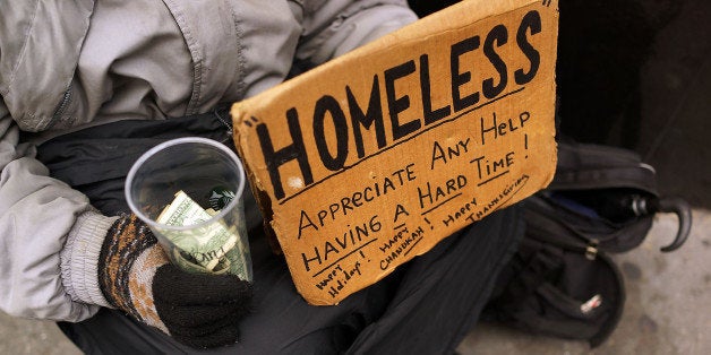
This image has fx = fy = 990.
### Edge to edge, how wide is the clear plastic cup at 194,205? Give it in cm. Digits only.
10.7

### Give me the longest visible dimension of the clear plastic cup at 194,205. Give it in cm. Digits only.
15.5

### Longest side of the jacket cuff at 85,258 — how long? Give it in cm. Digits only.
9.2

